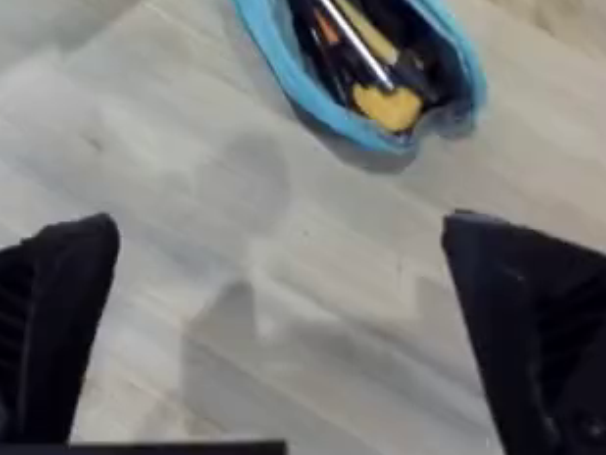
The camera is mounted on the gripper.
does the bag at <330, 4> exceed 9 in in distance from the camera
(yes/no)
yes
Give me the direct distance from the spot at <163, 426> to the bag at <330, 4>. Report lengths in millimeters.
269 mm
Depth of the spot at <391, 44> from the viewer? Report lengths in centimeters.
41.9 cm
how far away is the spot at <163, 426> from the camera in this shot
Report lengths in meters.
0.432 m
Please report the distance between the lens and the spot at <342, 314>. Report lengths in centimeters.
44.2 cm
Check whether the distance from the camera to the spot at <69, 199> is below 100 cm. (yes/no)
yes
